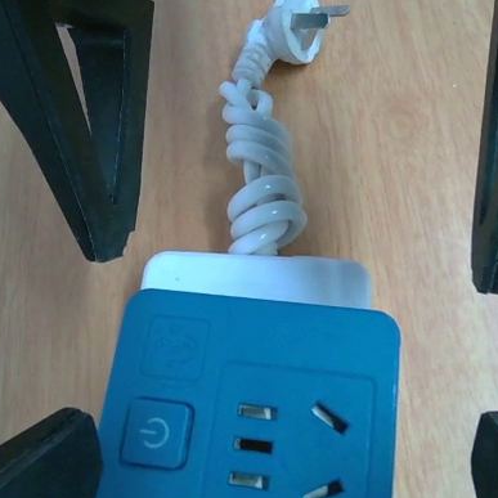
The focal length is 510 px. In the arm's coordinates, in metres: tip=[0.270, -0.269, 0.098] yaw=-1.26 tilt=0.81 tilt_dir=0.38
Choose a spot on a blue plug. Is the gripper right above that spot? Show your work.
Blue plug: at (250, 413)
Spot straight below the gripper: (287, 439)
Gap right in the image ≈ -0.008 m
Gap up in the image ≈ 0.005 m
Image right, in the arm's axes = (cos(yaw), sin(yaw)) = (cos(-1.26), sin(-1.26)) = (0.306, -0.952)
Image up, in the arm's axes = (-sin(yaw), cos(yaw)) = (0.952, 0.306)
Move = gap right × image right + gap up × image up = -0.008 × (0.306, -0.952) + 0.005 × (0.952, 0.306) = (0.002, 0.009) m
New position = tip + move = (0.270, -0.269) + (0.002, 0.009) = (0.272, -0.260) m
Length of the move = √(0.002² + 0.009²) = 0.009 m
Lined up (within 0.02 m)? 0.009 < 0.02, so yes
